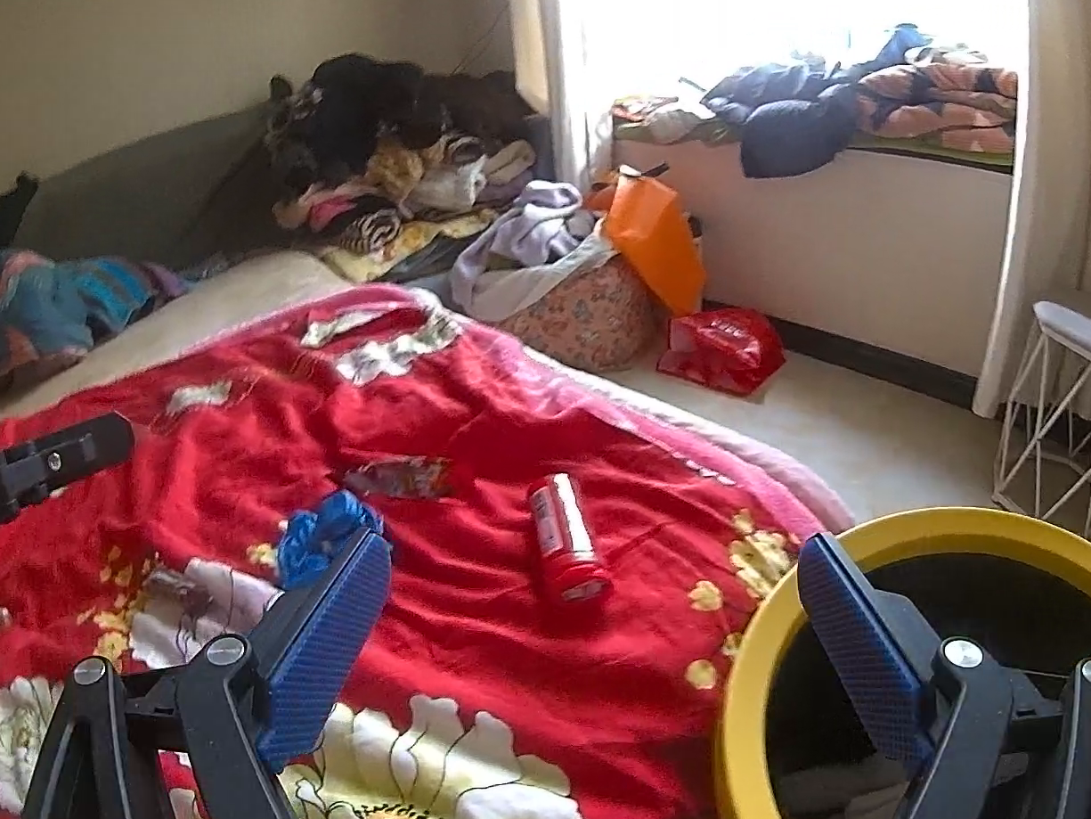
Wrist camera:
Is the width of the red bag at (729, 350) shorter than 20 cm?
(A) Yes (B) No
(B) No

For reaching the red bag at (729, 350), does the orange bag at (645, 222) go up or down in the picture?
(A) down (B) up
(A) down

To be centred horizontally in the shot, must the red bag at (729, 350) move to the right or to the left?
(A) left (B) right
(A) left

